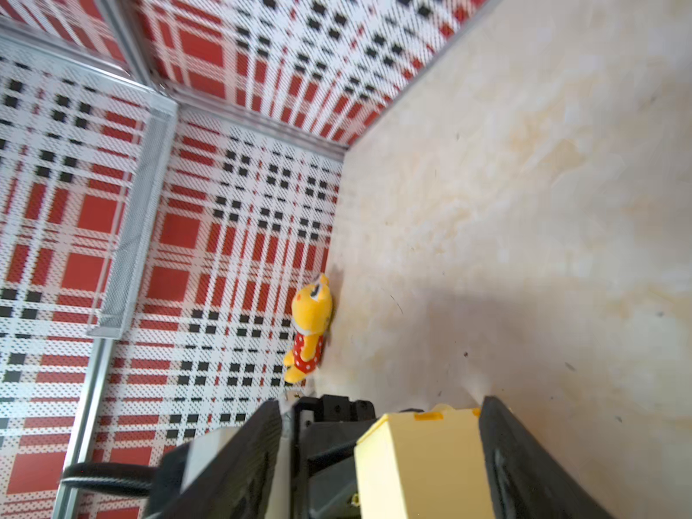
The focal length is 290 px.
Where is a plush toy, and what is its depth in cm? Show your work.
Pixel: (312, 305)
Opposite edges: (301, 379), (315, 282)
Span in the image = √((315 − 301)² + (379 − 282)²) = 98 px
Physical span ≈ 20.0 cm
Depth = focal length × physical span / span in the image = 290 × 20.0 / 98 = 59.2 cm
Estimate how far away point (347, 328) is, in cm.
54.6
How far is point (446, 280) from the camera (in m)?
0.316
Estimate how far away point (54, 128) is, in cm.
57.8
